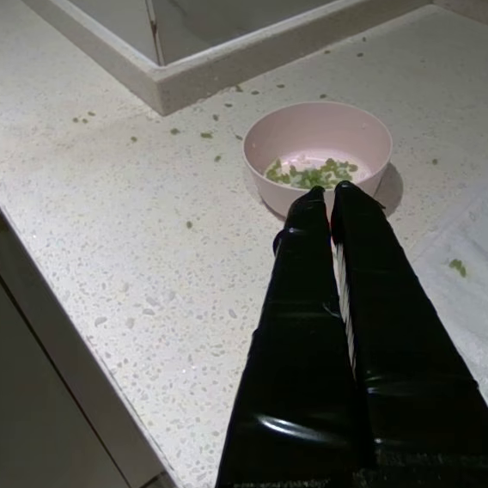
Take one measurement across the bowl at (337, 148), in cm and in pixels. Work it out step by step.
Actual size ≈ 12.0 cm
Opposite edges: (249, 169), (390, 136)
Apparent size = √((390 − 249)² + (169 − 136)²) = 145 px
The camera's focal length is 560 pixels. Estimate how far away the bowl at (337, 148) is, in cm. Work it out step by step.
Depth = focal length × actual size ÷ apparent size = 560 × 12.0 ÷ 145 = 46.3 cm
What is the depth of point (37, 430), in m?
0.740
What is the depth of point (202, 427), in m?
0.327
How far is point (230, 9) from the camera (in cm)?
56.0
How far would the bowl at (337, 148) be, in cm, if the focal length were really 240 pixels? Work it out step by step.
Depth = focal length × actual size ÷ apparent size = 240 × 12.0 ÷ 145 = 19.9 cm
